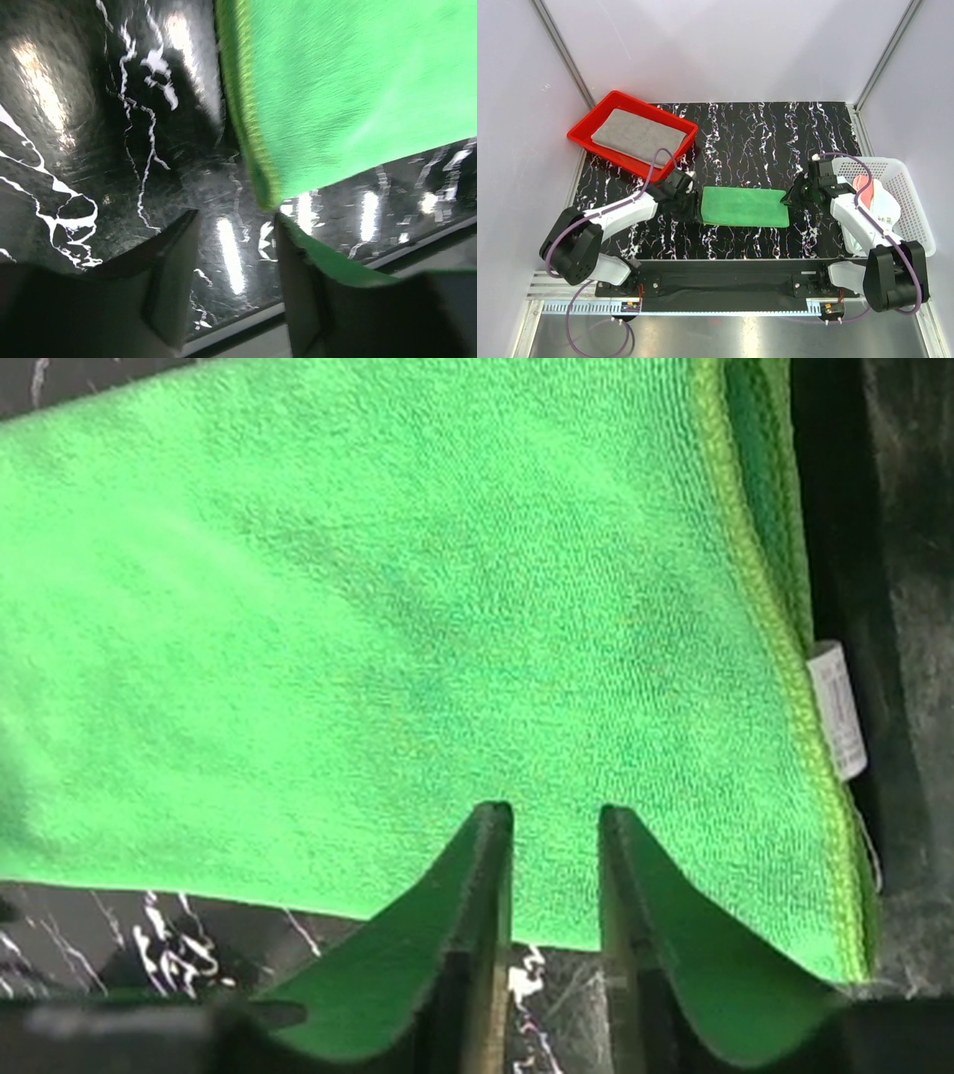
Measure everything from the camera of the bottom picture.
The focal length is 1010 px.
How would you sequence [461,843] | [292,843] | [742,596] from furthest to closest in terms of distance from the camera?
[292,843]
[742,596]
[461,843]

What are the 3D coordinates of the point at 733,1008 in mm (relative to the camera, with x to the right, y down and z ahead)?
(19, 22, 75)

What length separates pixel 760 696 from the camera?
0.583ft

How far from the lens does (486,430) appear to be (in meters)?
0.18

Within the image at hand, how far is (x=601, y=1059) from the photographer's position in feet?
0.90

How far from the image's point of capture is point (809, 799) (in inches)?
7.11

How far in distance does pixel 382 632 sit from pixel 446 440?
5.0 centimetres

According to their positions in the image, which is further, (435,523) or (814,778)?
(435,523)

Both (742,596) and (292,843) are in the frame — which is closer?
(742,596)

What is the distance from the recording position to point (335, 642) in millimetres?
235

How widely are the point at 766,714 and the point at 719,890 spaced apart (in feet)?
0.14

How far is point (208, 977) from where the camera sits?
376mm

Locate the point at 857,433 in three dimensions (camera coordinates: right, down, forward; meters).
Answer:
(0.066, -0.049, 0.167)

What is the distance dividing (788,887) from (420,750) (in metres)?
0.09

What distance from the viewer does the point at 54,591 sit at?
28.2cm

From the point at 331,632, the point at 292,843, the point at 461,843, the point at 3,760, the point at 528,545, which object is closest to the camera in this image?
the point at 461,843

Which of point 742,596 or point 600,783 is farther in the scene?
point 600,783

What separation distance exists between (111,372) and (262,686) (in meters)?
0.09

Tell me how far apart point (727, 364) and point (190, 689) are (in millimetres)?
171

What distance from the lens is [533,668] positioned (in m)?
0.21

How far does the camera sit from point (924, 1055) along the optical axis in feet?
0.10

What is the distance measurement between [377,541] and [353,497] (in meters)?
0.01

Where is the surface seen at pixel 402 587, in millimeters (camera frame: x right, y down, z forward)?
(-16, -28, 216)
